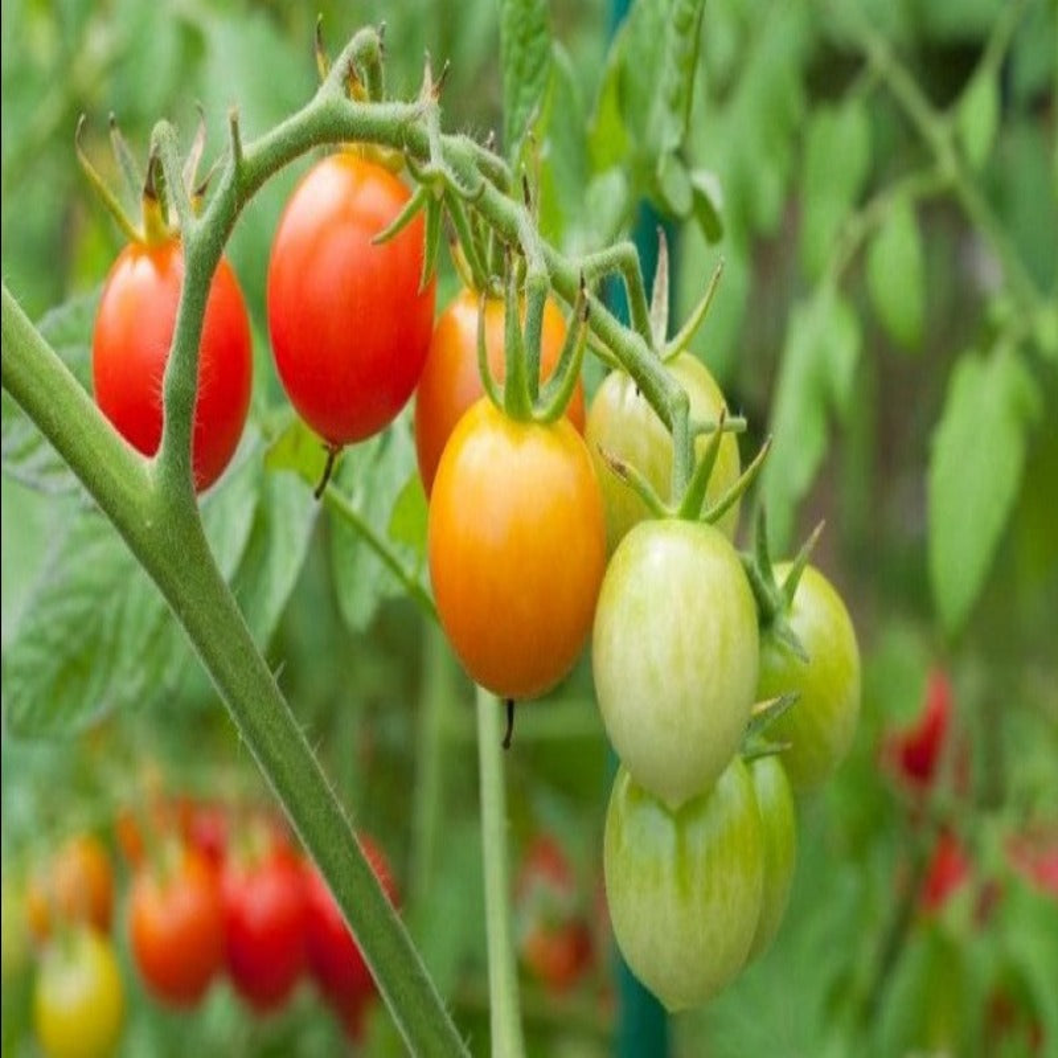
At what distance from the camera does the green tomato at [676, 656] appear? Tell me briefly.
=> About 48.8 centimeters.
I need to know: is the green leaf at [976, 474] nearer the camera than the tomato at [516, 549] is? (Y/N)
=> N
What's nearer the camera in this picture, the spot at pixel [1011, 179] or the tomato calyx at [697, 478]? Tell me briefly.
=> Looks like the tomato calyx at [697, 478].
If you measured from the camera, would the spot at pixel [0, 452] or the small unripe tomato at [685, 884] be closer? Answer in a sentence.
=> The nearer one is the small unripe tomato at [685, 884].
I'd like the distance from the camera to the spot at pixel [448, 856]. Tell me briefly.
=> 112.5 centimeters, roughly.
